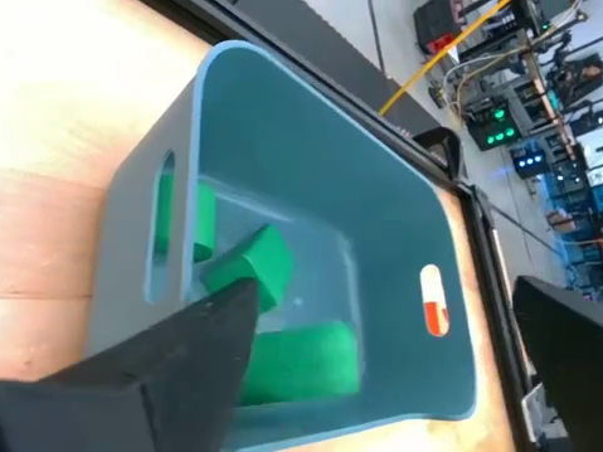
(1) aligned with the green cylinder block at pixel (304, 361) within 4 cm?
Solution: No
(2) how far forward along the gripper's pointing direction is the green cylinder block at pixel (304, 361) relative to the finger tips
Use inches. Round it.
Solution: 2 in
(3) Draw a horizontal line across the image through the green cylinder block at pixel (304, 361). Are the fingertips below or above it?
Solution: Above
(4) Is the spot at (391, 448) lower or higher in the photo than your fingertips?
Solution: Lower
